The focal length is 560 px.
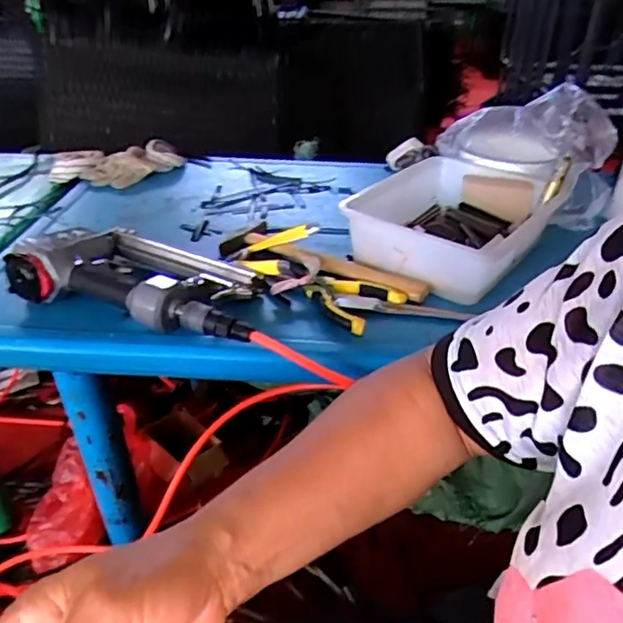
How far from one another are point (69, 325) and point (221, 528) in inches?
15.94

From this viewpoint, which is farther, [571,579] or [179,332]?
[179,332]

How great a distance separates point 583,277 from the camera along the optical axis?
0.860 ft

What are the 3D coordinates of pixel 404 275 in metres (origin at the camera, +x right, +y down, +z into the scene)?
(0.110, -0.043, 0.667)

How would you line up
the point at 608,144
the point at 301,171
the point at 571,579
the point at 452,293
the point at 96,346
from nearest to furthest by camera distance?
the point at 571,579
the point at 96,346
the point at 452,293
the point at 608,144
the point at 301,171

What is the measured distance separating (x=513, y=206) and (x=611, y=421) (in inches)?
23.52

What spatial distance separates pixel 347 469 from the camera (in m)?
0.310

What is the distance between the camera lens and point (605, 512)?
8.63 inches

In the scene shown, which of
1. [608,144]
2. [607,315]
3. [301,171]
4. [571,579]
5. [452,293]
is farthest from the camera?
[301,171]

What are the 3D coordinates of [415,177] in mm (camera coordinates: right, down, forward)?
(146, -189, 795)

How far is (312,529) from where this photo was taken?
298mm

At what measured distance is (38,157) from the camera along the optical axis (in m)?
1.116

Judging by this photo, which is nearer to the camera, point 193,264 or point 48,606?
point 48,606

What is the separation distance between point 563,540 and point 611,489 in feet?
0.095

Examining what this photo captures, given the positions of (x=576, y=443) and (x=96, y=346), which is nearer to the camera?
(x=576, y=443)

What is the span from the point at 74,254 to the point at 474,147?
57.1cm

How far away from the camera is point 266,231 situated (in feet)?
2.562

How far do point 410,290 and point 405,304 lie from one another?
0.066ft

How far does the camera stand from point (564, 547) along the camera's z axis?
0.745 ft

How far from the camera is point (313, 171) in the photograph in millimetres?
1011

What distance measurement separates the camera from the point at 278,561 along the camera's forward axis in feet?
0.939

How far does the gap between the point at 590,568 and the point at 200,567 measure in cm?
15.7

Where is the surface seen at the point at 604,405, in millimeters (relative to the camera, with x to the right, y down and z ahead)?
(125, 40, 241)
